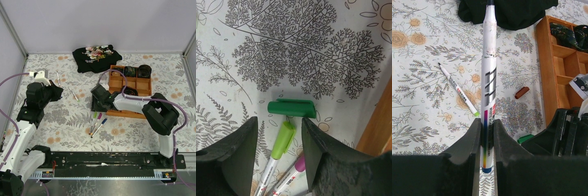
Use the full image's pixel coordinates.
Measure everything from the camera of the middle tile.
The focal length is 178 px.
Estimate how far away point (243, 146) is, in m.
0.09
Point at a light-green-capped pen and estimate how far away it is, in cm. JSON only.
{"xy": [282, 141], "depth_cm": 16.3}
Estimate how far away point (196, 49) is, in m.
0.17
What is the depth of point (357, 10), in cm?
11.6
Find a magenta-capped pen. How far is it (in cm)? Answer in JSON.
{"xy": [297, 164], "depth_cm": 16.9}
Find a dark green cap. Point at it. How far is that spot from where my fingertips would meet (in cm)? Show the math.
Where the fingertips would meet: at (279, 120), depth ~ 14.9 cm
Dark green cap: at (291, 108), depth ~ 14.9 cm
Ahead = object depth - fingertip depth = 14.9 - 14.9 = 0.0 cm
Right of the fingertips ~ 1.0 cm
Down from the fingertips ~ -1.0 cm
Straight-line distance = sqrt(ahead**2 + right**2 + down**2) = sqrt(0.0**2 + 1.0**2 + (-1.0)**2) = 1.4 cm
